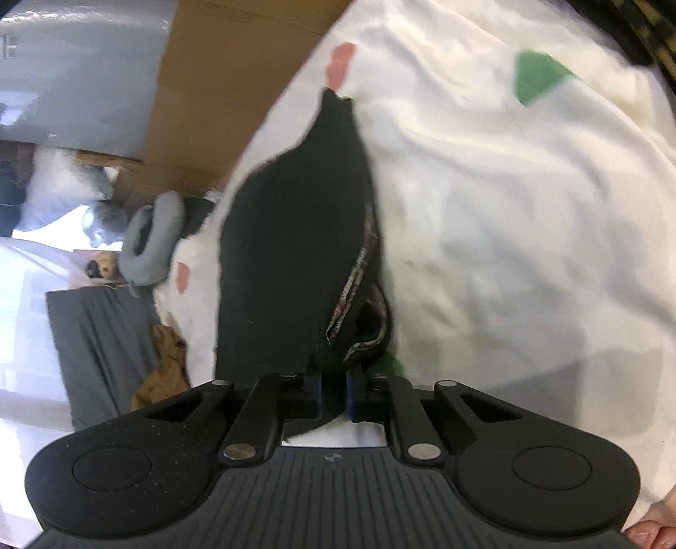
1. Say how far the surface at column 510, row 161 is from the surface at column 348, row 19. Measure in centimetres.
Approximately 30.5 centimetres
2. Say how far the surface at column 553, row 169 is from the surface at column 497, row 248. Measure in centimetres.
Approximately 4.5 centimetres
3. Say how far the surface at column 403, row 217 is from the surface at column 215, row 127. Measure in centimetres.
Approximately 55.6 centimetres
4. Which one is closer to the lens, the surface at column 553, row 169 or the surface at column 109, row 105, in this image?
The surface at column 553, row 169
